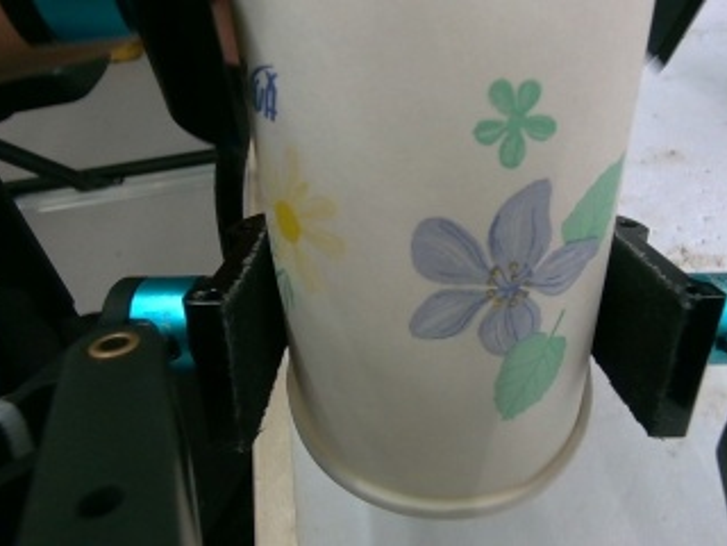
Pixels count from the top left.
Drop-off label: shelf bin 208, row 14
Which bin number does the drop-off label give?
Bin 208
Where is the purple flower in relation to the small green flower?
The purple flower is below the small green flower.
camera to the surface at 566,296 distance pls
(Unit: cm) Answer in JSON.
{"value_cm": 7.5}
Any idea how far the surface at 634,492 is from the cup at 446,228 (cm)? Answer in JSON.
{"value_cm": 12.8}
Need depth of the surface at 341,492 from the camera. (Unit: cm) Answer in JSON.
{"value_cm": 16.0}
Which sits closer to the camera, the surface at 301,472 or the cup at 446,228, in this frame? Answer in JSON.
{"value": "cup at 446,228"}
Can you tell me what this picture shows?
A close-up of a pale paper cup with painted-style flowers and leaves, held between two black gripper jaws above a whitish surface.
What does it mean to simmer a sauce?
Cook it gently just below boiling
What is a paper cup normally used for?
Holding drinks
